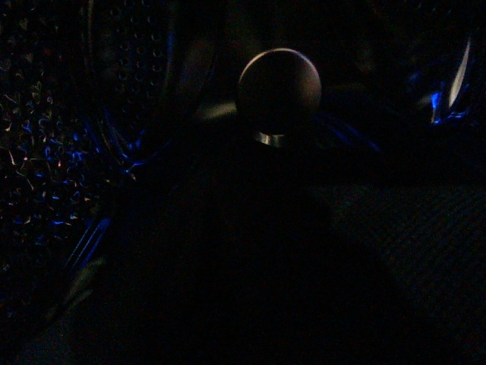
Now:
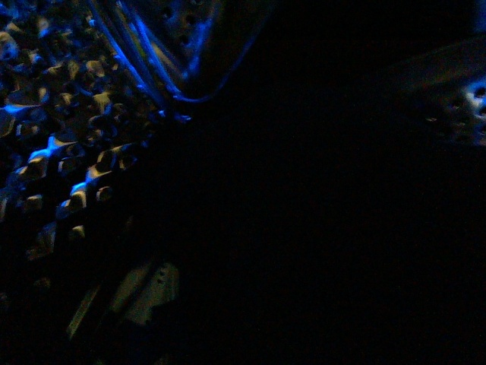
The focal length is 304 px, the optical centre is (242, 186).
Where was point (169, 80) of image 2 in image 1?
[120, 149]
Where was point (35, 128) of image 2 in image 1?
[39, 173]
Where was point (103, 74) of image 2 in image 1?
[77, 140]
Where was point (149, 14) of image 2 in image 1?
[113, 107]
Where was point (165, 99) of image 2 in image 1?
[113, 158]
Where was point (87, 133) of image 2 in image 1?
[65, 177]
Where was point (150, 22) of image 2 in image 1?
[113, 112]
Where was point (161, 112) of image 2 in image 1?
[109, 166]
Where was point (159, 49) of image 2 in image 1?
[115, 127]
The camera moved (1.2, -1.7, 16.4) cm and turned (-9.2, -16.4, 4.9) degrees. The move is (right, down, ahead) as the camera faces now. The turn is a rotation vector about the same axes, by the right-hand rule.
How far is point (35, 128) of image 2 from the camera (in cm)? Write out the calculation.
Match in image 1: (39, 173)
Lens distortion: small
Corrected for the turn = (39, 173) rotated by (9.2, 16.4, -4.9) degrees = (143, 140)
Parallax in x = 143 − 35 = 108 px
Pixels from centre = 143 − 242 = -99 px
Depth = (focal length × move right − pixels from centre × move ahead) / parallax = (304 × 1.2 − (-99) × 16.4) / 108 = (364.8 − (-1623.6)) / 108 = 1988.4 / 108 = 18.4 cm
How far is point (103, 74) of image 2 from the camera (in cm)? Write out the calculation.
Match in image 1: (77, 140)
Lens distortion: small
Corrected for the turn = (77, 140) rotated by (9.2, 16.4, -4.9) degrees = (169, 106)
Parallax in x = 169 − 103 = 66 px
Pixels from centre = 169 − 242 = -73 px
Depth = (focal length × move right − pixels from centre × move ahead) / parallax = (304 × 1.2 − (-73) × 16.4) / 66 = (364.8 − (-1197.2)) / 66 = 1562 / 66 = 23.7 cm
